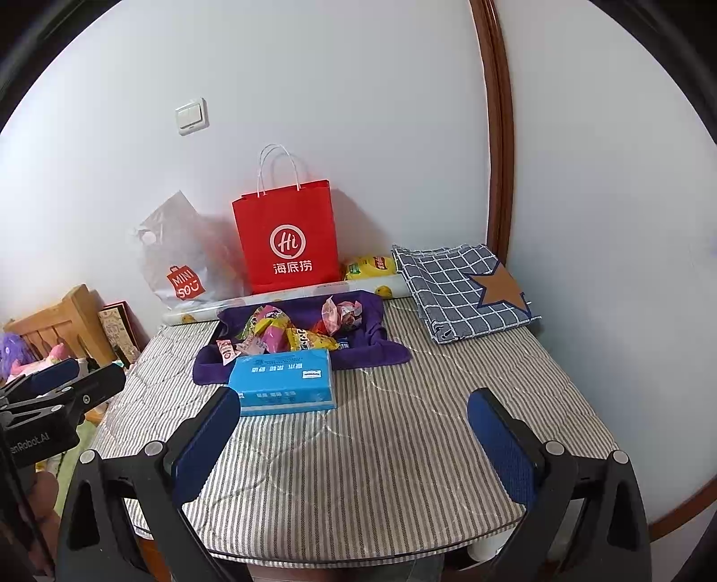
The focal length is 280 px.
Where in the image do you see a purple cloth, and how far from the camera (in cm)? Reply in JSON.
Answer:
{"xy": [386, 354], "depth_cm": 46.4}

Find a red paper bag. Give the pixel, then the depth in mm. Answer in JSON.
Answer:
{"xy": [287, 241], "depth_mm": 614}

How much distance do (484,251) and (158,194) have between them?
92.0 centimetres

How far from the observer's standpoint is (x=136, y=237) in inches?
19.63

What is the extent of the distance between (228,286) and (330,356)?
0.371 meters

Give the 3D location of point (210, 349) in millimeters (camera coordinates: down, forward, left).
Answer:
(75, 486, 280)

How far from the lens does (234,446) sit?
1.100ft

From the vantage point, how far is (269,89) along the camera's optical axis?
48.7cm

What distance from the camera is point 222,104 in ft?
1.602

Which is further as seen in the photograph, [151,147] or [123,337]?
[123,337]

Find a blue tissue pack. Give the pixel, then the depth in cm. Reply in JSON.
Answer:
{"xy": [285, 381], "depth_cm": 36.9}

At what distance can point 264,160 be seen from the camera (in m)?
0.592

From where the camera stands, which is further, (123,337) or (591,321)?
(123,337)

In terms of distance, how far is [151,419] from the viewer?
36.9cm

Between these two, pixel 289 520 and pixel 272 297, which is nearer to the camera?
pixel 289 520

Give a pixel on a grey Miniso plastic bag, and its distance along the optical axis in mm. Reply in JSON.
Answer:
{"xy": [179, 259], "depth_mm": 558}

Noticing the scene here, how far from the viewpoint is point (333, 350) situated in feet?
1.473

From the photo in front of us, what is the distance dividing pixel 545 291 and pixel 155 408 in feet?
2.915

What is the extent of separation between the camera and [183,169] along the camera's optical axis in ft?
1.857

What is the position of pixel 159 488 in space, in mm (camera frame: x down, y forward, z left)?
(48, 49, 52)

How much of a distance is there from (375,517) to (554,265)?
0.617m

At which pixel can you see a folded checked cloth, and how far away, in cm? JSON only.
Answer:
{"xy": [462, 291], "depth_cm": 58.6}
